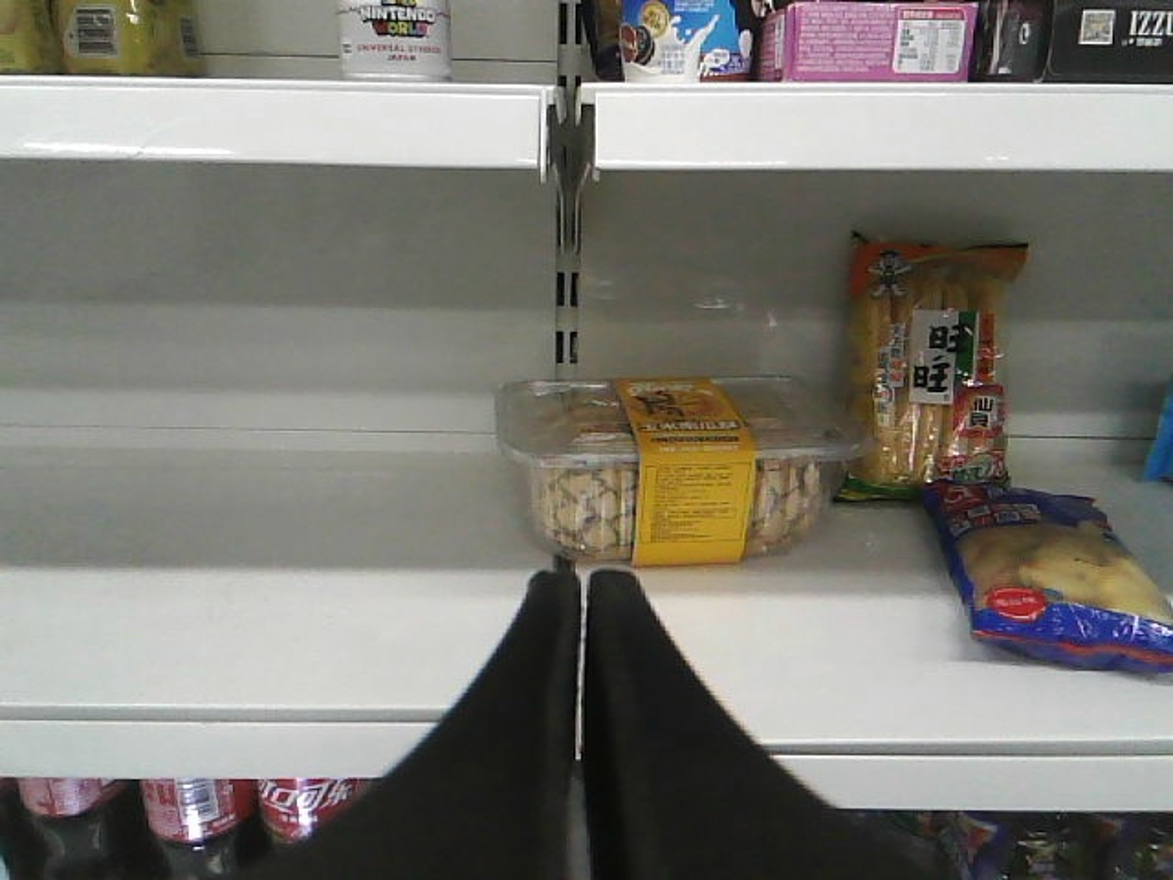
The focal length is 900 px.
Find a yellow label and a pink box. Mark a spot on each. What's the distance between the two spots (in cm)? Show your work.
Yellow label: pixel (693, 505), depth ≈ 56.5 cm
Pink box: pixel (833, 41), depth ≈ 41.3 cm
Offset in the image plane ≈ 23.1 cm
Depth offset = 56.5 − 41.3 = 15.2 cm
Total distance = √(offset in the image plane² + depth offset²) = √(23.1² + 15.2²) = 27.7 cm
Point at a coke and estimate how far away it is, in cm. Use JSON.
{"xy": [206, 825], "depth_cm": 64.3}
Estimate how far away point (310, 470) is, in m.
0.747
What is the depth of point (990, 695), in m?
0.474
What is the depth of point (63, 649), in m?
0.508
